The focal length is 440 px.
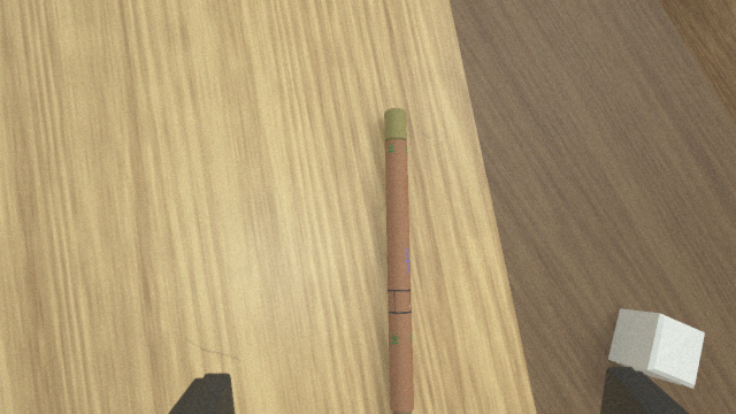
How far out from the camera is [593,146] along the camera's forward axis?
0.20m

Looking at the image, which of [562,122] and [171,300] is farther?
[562,122]

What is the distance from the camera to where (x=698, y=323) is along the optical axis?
0.673 ft

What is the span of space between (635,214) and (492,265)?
79 millimetres

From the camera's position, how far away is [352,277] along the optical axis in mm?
169

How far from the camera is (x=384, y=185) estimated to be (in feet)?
0.58

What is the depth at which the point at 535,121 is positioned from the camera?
0.20 metres

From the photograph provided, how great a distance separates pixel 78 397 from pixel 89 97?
103mm

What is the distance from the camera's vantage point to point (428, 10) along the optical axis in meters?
0.19

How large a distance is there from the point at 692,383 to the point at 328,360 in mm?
144

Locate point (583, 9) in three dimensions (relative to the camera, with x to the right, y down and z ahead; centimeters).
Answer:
(10.6, -9.7, 21.4)

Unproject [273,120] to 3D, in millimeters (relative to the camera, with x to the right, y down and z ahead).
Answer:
(-37, -34, 170)

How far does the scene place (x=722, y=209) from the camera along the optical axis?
0.22m

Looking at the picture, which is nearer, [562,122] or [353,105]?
[353,105]

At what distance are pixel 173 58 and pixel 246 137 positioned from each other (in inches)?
1.58

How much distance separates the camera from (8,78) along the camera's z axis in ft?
0.49

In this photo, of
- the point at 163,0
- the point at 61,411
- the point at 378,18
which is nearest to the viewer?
the point at 61,411
